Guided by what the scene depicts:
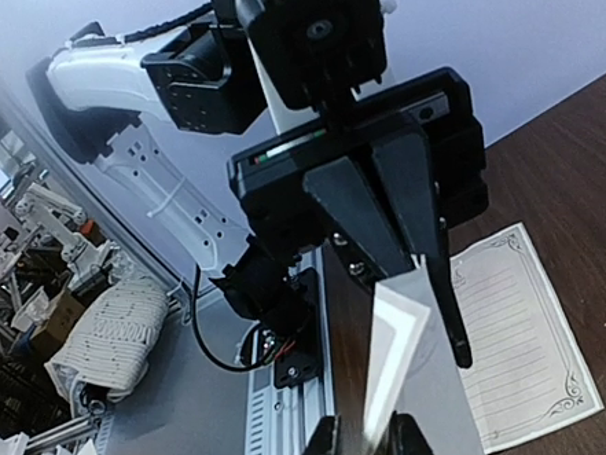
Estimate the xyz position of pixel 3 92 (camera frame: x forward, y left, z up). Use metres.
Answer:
(0.640, 0.500, 0.206)

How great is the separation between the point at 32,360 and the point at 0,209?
1723mm

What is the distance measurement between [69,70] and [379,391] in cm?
38.7

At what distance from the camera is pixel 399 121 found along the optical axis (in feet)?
0.545

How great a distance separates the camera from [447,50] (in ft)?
2.047

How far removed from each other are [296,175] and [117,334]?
0.732 metres

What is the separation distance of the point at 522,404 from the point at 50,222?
4.420 ft

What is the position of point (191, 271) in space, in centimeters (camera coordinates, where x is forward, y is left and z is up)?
(84.0, 20.4, -8.2)

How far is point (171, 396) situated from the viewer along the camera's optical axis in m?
0.693

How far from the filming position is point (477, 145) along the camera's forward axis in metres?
0.191

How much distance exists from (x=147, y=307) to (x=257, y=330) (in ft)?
0.871

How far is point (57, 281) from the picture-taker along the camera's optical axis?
11.971ft

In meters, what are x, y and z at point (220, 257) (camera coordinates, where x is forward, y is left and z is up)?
(0.518, 0.092, -0.034)

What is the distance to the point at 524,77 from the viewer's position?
0.645 meters

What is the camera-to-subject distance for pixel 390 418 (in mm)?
85

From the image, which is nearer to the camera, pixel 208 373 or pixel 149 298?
pixel 208 373

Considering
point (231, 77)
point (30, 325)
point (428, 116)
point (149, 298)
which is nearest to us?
point (428, 116)

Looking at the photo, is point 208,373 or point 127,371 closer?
point 208,373

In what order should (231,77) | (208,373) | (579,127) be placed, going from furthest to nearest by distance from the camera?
(208,373) → (579,127) → (231,77)

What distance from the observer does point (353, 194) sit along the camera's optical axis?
0.508 feet

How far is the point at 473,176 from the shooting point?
19.3cm

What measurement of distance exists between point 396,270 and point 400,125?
55mm

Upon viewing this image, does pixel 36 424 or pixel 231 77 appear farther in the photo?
pixel 36 424
